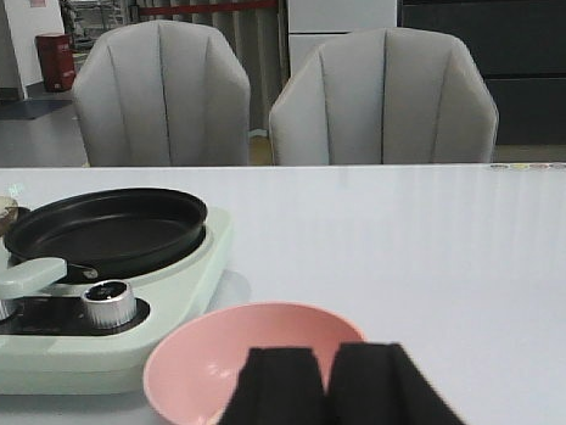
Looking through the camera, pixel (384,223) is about 682 mm away.
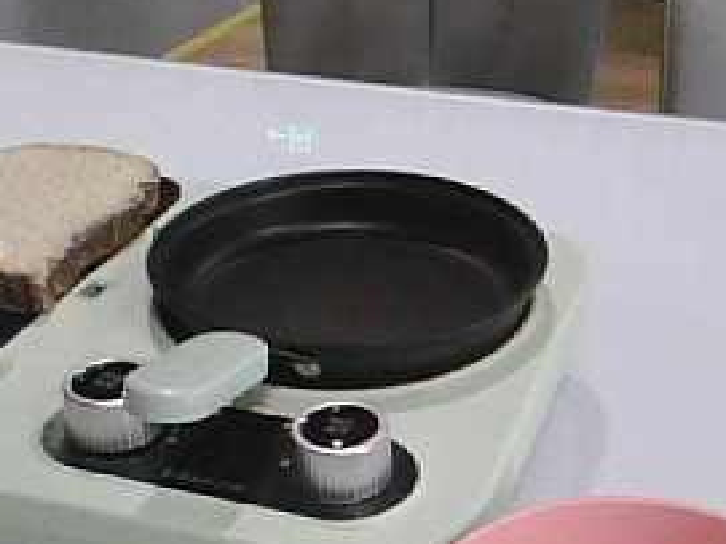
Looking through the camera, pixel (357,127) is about 874 mm away.
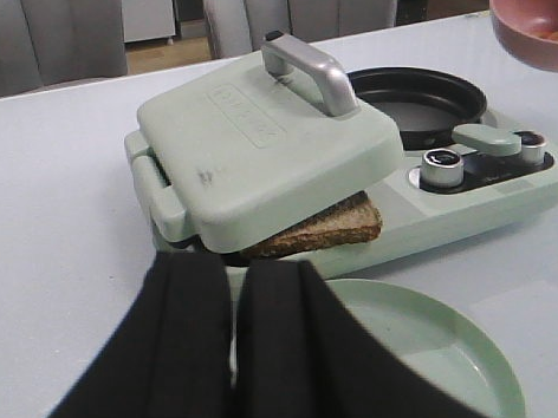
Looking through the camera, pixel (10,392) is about 400 mm away.
